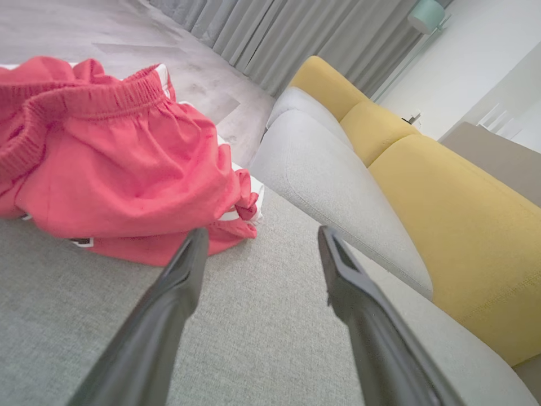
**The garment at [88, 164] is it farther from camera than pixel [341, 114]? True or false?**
False.

